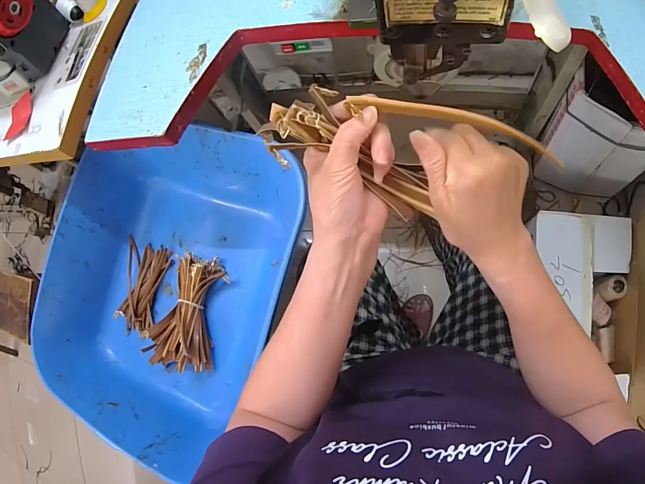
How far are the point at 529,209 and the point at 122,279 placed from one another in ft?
3.432

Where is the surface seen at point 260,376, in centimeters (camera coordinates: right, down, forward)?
(-6.2, 12.8, 35.1)

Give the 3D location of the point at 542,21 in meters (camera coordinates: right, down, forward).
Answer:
(0.100, -0.102, 0.136)

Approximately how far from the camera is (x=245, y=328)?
27.75 inches

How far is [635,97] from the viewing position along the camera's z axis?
1.145 ft

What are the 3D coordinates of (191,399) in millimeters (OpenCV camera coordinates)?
(-268, 313, 693)

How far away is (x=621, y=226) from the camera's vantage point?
2.341ft

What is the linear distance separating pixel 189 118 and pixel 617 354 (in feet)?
3.356

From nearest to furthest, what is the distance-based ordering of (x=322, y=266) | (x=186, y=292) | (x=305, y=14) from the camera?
(x=322, y=266), (x=305, y=14), (x=186, y=292)

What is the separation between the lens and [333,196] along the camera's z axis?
28.1 cm

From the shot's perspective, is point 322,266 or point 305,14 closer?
point 322,266

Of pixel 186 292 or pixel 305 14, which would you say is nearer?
pixel 305 14

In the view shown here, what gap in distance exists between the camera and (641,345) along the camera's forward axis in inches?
24.07

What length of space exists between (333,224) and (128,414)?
0.610m

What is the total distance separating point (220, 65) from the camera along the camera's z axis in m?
0.493

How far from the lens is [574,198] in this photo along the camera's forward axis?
942 mm

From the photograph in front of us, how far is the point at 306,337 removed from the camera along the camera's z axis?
32.4 centimetres

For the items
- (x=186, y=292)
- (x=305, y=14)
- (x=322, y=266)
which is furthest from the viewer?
(x=186, y=292)

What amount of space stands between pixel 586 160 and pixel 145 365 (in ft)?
3.615

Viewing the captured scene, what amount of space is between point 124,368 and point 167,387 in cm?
11.1

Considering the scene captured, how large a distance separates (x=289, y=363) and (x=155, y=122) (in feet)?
1.183

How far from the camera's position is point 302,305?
32.7cm
